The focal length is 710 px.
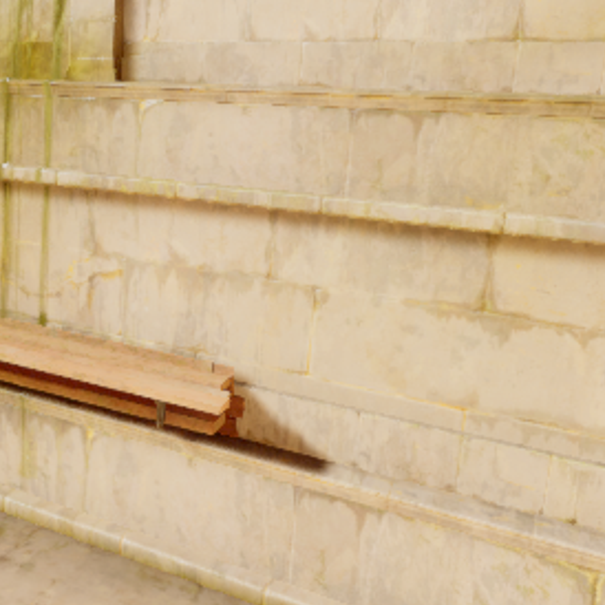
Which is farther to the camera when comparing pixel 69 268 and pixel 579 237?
pixel 69 268

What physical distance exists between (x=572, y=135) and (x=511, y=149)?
0.37 meters

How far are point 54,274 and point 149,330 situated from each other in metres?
1.11

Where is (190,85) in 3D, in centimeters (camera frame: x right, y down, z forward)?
(-94, -182, 569)

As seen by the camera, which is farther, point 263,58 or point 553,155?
point 263,58

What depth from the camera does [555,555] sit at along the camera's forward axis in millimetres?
5462

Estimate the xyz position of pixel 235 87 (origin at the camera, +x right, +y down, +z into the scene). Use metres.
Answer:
(-0.56, -1.74, 5.58)

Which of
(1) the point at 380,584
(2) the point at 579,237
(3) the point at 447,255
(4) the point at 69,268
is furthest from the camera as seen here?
(4) the point at 69,268

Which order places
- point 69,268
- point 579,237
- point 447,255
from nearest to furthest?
point 579,237
point 447,255
point 69,268

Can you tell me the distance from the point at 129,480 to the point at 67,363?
1294 millimetres

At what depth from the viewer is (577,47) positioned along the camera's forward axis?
5.09 m

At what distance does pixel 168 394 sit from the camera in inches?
213

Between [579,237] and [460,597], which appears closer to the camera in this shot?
[579,237]

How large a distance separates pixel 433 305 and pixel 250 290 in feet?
4.67

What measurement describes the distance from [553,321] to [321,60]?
8.26 feet

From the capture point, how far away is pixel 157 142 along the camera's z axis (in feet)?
19.2

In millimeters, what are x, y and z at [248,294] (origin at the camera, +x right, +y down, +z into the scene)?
(-483, -79, 5930)

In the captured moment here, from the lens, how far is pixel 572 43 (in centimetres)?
509

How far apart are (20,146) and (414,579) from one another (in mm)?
4939

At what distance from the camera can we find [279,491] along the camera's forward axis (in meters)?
5.96

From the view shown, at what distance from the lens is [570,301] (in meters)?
5.33

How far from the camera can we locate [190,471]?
615cm

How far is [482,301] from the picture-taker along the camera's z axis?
5474 millimetres
